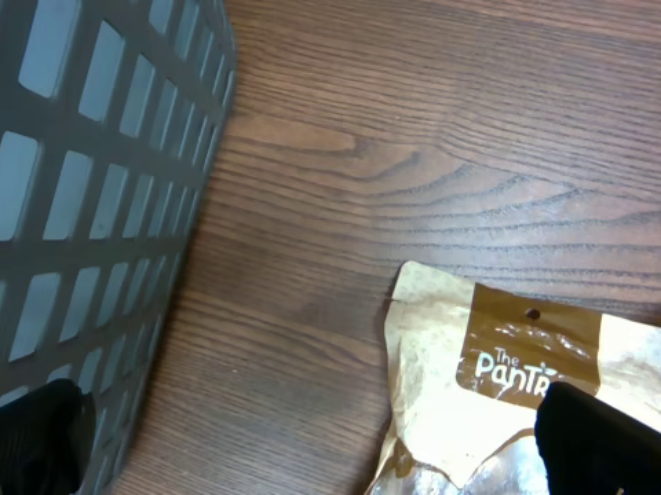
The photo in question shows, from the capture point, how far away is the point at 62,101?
0.115 meters

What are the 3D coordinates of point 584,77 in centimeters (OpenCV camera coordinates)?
(14.7, -9.9, 26.9)

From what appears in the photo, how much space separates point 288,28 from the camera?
0.927 feet

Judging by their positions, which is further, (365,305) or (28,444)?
(365,305)

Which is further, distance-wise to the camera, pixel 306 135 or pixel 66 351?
pixel 306 135

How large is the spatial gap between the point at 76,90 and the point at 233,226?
169mm

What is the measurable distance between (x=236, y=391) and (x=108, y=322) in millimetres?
118

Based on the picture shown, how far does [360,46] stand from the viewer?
10.99 inches

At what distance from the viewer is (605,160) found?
268 mm

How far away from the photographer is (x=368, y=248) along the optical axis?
11.00 inches

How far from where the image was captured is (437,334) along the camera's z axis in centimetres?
25.0

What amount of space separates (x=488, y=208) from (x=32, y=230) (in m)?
0.236

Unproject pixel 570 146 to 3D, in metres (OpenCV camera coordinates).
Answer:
(0.140, -0.059, 0.270)

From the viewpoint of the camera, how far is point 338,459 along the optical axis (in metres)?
0.282

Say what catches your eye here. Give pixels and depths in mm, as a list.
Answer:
- bag (532,371): 241 mm

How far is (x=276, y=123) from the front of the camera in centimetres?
28.4

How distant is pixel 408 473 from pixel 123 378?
162 mm
